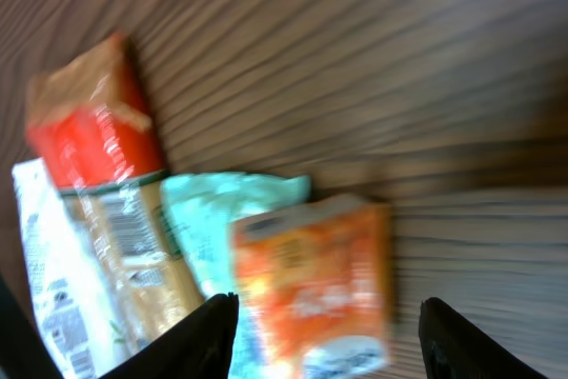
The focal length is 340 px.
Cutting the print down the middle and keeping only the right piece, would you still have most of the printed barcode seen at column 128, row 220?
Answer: no
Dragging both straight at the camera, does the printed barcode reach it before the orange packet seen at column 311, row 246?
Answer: no
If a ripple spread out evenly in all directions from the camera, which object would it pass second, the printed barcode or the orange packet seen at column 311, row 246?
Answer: the printed barcode
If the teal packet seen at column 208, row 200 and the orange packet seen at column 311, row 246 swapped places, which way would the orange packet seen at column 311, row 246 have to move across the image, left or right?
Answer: left
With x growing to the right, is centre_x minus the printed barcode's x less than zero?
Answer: no
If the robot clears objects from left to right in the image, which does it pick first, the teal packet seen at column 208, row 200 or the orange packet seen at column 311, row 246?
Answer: the teal packet
